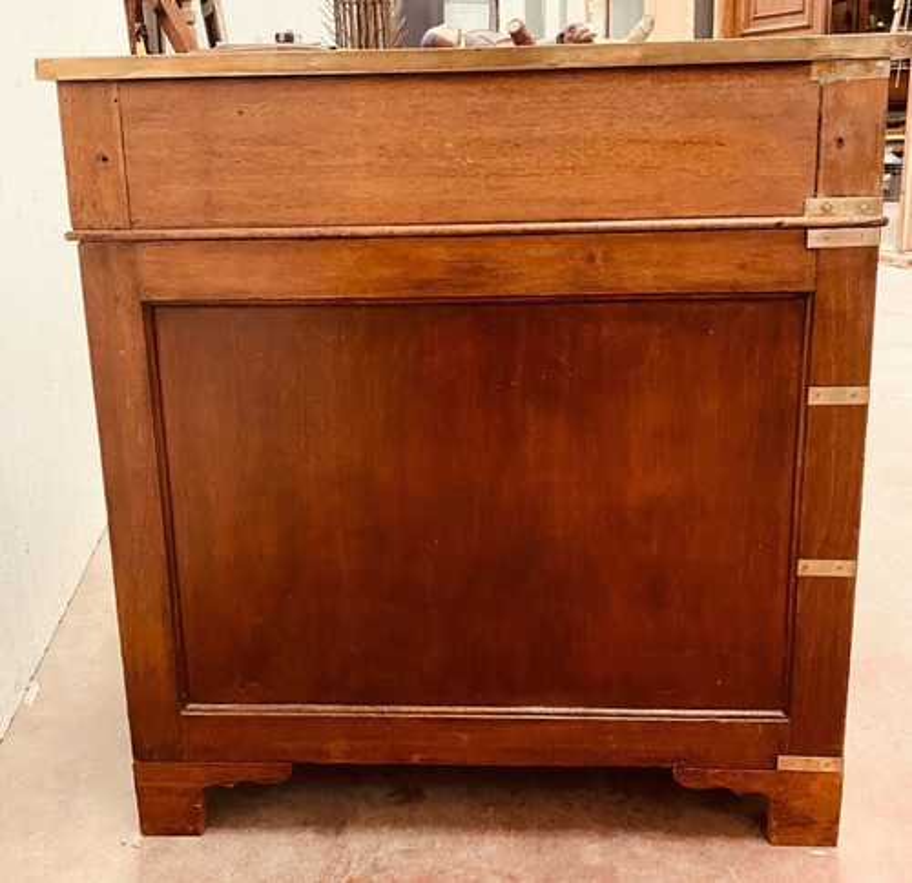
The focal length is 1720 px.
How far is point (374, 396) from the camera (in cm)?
165.3
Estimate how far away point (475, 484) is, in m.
1.671
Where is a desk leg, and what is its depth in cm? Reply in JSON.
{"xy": [785, 799], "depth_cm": 174.3}
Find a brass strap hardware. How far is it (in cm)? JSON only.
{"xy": [850, 70], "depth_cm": 153.1}
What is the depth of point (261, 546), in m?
1.698
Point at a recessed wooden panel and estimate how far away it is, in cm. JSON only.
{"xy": [471, 146], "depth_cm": 156.7}
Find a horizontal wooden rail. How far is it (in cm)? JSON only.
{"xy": [453, 230], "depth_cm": 158.7}
